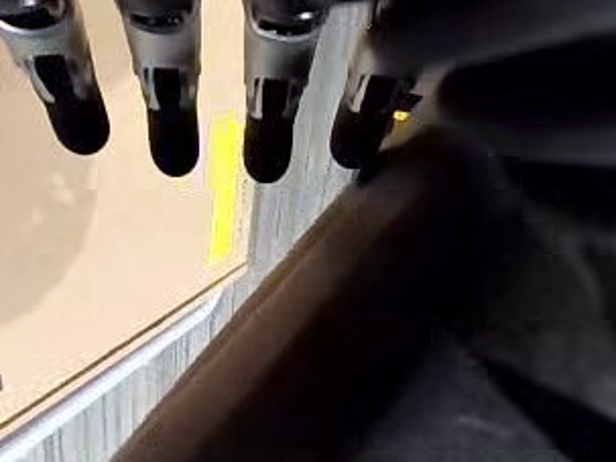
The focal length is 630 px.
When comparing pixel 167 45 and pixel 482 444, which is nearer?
pixel 482 444

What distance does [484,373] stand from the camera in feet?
0.377

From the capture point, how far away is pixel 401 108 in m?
0.158

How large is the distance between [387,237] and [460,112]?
5.7cm

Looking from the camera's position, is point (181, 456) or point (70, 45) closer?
point (181, 456)

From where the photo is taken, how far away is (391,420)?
0.347 feet

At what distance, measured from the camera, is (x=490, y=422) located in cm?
11.0

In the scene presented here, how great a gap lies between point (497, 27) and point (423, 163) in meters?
0.084

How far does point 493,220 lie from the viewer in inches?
5.30

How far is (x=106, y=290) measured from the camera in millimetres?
378

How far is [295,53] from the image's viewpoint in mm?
152

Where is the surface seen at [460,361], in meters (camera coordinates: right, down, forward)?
(0.027, 0.024, 0.115)

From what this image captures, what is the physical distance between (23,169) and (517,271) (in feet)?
0.861

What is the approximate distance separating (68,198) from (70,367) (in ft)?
0.339

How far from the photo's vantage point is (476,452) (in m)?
0.107

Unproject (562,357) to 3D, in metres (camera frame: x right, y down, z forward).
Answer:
(0.045, 0.023, 0.118)

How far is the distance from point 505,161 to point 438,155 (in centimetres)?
5.6

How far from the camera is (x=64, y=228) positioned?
0.340m

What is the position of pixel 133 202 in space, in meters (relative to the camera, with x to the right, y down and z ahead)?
(-0.107, -0.017, 0.384)
